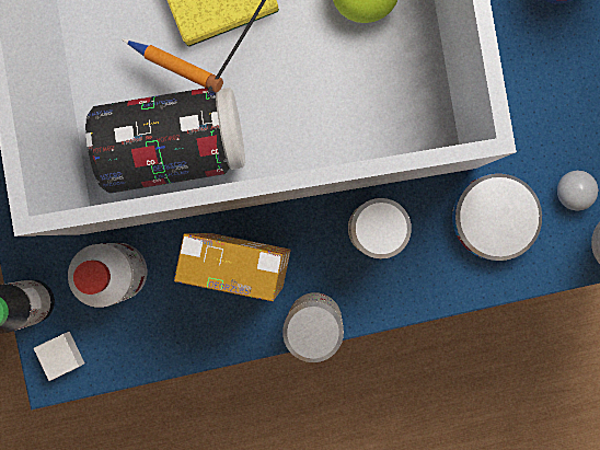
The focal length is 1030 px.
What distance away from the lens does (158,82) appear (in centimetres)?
103.4

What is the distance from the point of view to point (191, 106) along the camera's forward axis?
0.955 m

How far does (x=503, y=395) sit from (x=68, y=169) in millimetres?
992

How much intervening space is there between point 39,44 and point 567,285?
55.8 centimetres

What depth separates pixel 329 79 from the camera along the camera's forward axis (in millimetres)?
1029

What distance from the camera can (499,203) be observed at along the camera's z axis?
993 millimetres

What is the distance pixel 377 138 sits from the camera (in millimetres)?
1028

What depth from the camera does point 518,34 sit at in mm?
1027

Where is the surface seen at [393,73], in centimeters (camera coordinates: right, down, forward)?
(9.4, -15.2, 102.8)

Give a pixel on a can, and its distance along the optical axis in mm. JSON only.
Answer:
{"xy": [380, 228], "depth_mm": 897}

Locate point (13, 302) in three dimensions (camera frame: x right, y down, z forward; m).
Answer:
(-0.253, 0.069, 0.927)

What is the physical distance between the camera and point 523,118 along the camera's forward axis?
3.370 ft

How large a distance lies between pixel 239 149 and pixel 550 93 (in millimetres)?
322

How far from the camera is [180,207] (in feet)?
2.674

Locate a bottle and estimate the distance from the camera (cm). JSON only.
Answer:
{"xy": [106, 274], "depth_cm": 91.7}

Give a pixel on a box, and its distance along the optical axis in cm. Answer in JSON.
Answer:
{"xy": [232, 265], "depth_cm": 84.2}
